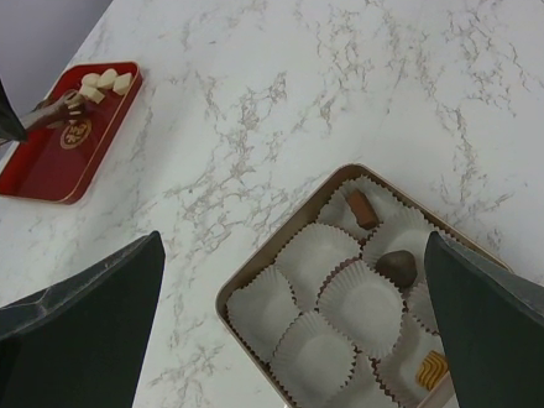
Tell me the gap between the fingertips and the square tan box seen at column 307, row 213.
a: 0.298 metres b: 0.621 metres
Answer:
a
